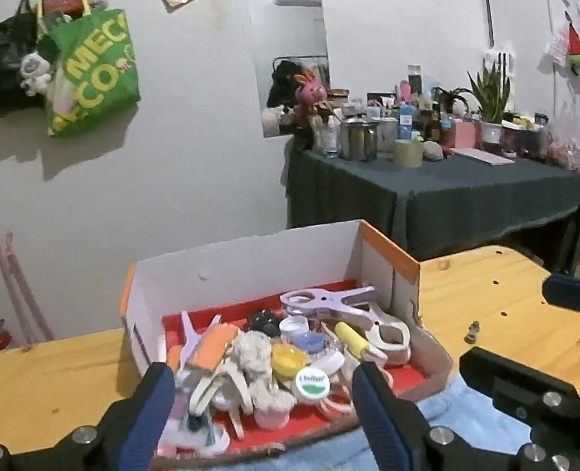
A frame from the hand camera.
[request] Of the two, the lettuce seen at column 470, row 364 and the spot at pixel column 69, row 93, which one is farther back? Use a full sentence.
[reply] No lettuce in view, so I can't say.
[request] Which is closer to the camera if you compare the spot at pixel column 270, row 68 and the cardboard box seen at column 262, row 264? Use a full sentence.
[reply] When the spot at pixel column 270, row 68 and the cardboard box seen at column 262, row 264 are compared by distance to the camera, the closer is the cardboard box seen at column 262, row 264.
